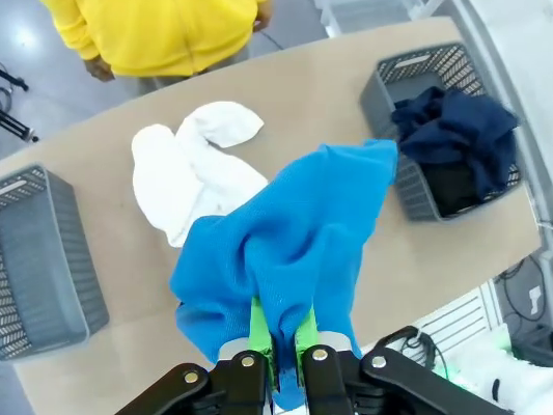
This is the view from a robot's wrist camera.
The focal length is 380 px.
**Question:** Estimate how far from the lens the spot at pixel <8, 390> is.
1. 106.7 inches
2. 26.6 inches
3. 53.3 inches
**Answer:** 3

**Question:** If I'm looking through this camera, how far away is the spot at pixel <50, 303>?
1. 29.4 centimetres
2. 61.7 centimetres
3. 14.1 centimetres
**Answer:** 2

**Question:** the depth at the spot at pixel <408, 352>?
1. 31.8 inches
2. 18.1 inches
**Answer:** 1

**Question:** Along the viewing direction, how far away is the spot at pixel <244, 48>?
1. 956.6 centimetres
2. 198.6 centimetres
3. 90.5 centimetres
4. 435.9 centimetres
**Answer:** 3

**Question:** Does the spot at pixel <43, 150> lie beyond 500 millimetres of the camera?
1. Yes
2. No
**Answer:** 1

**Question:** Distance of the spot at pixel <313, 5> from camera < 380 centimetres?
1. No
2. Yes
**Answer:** 2

